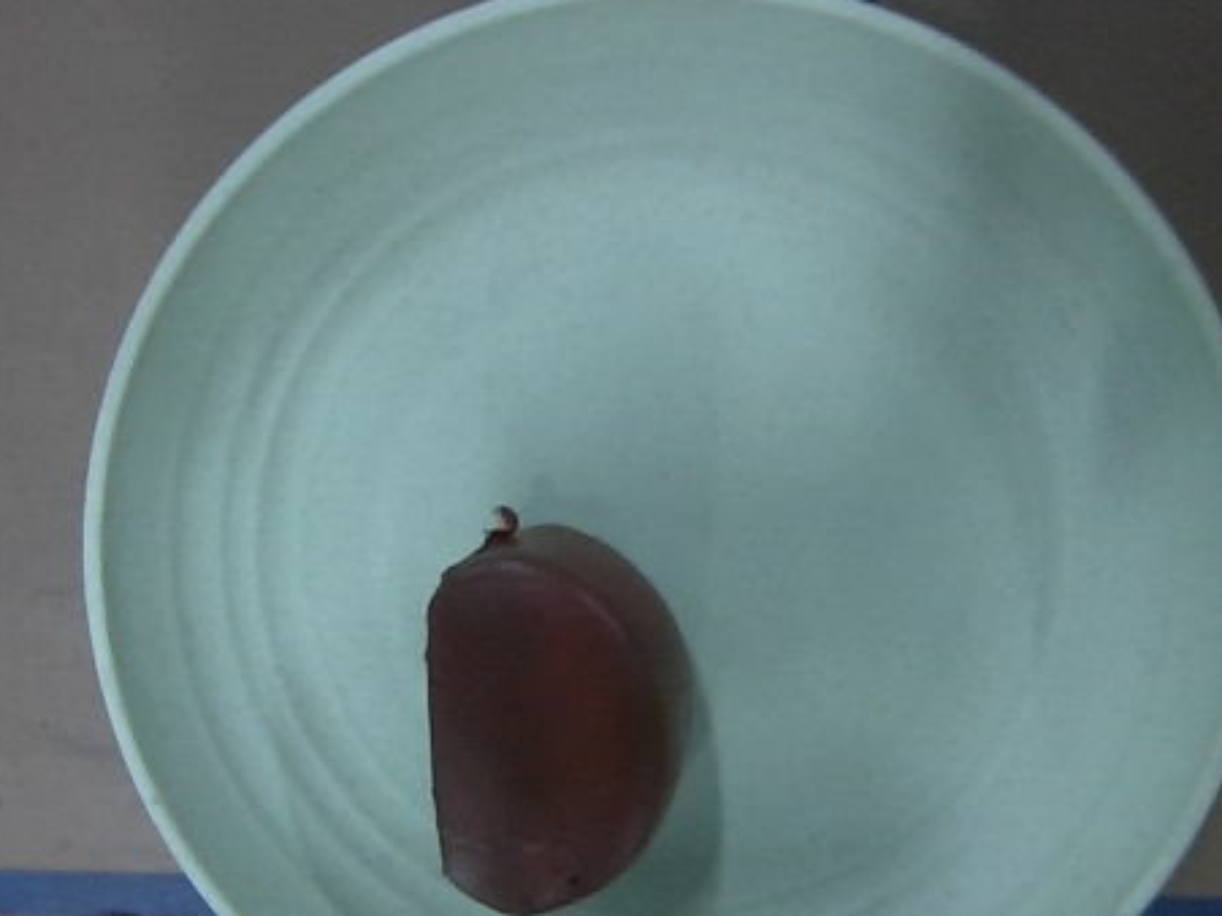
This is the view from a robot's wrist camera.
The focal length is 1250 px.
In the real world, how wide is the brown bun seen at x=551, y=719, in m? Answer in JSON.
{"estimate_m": 0.042}
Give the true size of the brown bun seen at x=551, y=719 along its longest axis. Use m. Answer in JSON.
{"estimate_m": 0.063}
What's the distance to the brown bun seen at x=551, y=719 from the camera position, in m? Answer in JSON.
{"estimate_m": 0.197}
